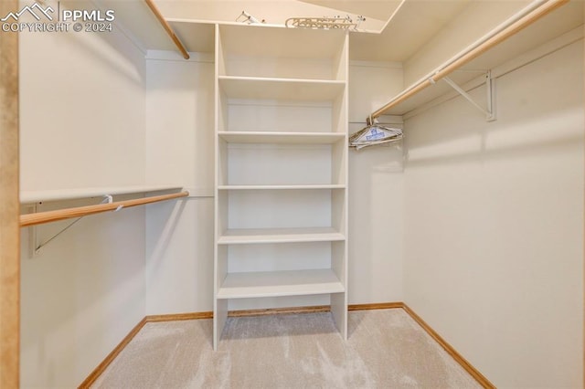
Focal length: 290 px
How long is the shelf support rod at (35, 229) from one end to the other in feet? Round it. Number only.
1
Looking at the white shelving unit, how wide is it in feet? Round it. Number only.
3
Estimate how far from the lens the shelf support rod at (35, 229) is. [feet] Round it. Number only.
3
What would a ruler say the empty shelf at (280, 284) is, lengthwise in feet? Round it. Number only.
2
